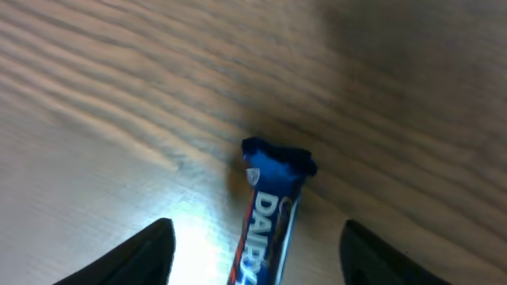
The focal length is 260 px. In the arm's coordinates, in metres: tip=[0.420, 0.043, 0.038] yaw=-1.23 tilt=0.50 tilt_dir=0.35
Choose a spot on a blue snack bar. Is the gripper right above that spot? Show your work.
Blue snack bar: at (280, 165)
Going straight down, the gripper lands at: (253, 220)
Error right in the image ≈ 0.013 m
Error up in the image ≈ 0.024 m
Image right, in the arm's axes = (cos(yaw), sin(yaw)) = (cos(-1.23), sin(-1.23)) = (0.334, -0.942)
Image up, in the arm's axes = (-sin(yaw), cos(yaw)) = (0.942, 0.334)
Move = error right × image right + error up × image up = 0.013 × (0.334, -0.942) + 0.024 × (0.942, 0.334) = (0.027, -0.004) m
Target = tip + move = (0.420, 0.043) + (0.027, -0.004) = (0.447, 0.039) m
Length of the move = √(0.027² + (-0.004)²) = 0.027 m
Lined up (within 0.02 m)? 0.027 ≥ 0.02, so no
